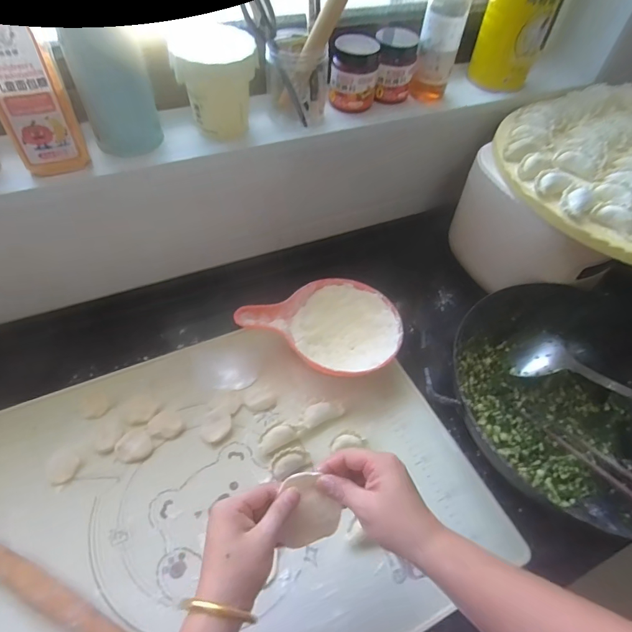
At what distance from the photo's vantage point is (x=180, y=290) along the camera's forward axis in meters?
0.74

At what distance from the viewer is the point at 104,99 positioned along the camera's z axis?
0.53 m

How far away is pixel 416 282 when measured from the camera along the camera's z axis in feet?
2.49

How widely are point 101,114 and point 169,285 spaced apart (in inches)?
11.15

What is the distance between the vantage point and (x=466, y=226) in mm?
725

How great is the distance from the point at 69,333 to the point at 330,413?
0.39m

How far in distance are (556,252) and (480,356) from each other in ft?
0.61

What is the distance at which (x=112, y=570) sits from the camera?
0.46 m

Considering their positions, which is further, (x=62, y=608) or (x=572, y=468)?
(x=572, y=468)

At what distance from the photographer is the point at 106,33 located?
1.583 ft

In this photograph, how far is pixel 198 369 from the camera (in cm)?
59.3

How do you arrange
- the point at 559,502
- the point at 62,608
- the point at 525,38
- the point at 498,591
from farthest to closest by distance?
the point at 525,38 > the point at 559,502 > the point at 62,608 > the point at 498,591

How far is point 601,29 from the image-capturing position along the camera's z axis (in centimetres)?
71.2

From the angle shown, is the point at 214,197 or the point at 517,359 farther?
the point at 214,197

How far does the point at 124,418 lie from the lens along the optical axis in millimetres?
565

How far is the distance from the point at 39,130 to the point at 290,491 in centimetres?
47.7

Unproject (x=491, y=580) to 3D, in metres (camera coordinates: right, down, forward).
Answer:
(0.127, 0.191, 0.305)

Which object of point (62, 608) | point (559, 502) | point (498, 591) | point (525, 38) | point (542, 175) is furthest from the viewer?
point (525, 38)

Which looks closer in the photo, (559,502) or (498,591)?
(498,591)

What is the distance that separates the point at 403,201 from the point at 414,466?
449mm

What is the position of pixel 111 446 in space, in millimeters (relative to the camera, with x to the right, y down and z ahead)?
(-264, 168, 544)

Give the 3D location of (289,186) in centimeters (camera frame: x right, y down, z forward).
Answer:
(-4.7, -22.7, 74.1)

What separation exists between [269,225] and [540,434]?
1.769 feet
